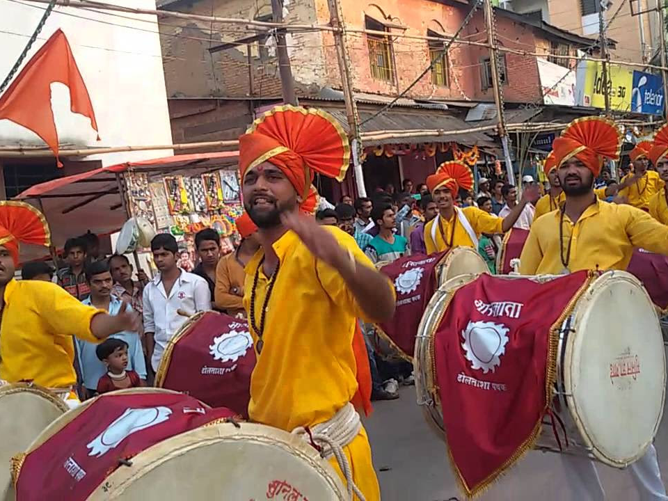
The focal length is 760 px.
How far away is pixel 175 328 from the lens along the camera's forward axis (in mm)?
5552

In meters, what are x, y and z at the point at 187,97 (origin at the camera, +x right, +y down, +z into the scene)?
(-2.86, -2.99, 14.98)

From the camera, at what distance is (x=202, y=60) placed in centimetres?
1731

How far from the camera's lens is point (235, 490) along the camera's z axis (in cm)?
207

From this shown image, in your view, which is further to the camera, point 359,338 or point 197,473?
point 359,338

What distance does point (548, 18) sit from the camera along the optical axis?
1353 inches

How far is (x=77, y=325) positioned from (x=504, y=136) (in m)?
12.9

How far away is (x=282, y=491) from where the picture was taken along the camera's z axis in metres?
2.15

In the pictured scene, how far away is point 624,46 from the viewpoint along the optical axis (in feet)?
110

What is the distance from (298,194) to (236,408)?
4.50ft

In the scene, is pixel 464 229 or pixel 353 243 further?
pixel 464 229

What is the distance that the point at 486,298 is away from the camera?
3.60 meters

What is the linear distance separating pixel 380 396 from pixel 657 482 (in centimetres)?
367

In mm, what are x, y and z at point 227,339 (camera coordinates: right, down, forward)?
(-525, 437, 3763)

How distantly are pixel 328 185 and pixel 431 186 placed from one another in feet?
27.9

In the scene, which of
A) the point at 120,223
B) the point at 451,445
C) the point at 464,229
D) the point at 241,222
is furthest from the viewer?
the point at 120,223

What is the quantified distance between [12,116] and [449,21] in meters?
16.5

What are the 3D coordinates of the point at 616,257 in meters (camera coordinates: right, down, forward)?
(1.56, 0.04, 4.13)

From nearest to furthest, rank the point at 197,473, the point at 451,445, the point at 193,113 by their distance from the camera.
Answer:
1. the point at 197,473
2. the point at 451,445
3. the point at 193,113

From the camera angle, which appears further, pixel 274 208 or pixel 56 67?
pixel 56 67

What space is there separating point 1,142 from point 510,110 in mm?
15358

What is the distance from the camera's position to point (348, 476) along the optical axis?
2432 mm

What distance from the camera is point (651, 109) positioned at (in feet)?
69.7
